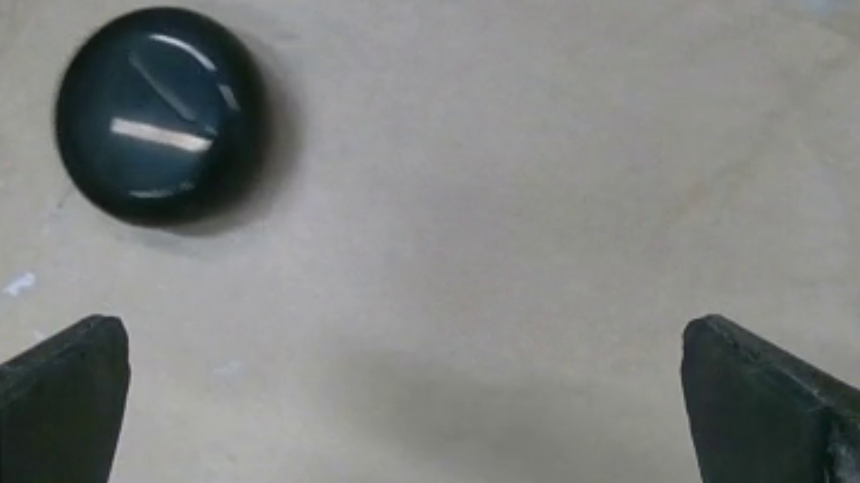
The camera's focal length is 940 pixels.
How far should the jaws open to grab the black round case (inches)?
That'd be about 2 inches.
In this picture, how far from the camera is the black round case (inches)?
Estimated at 8 inches.
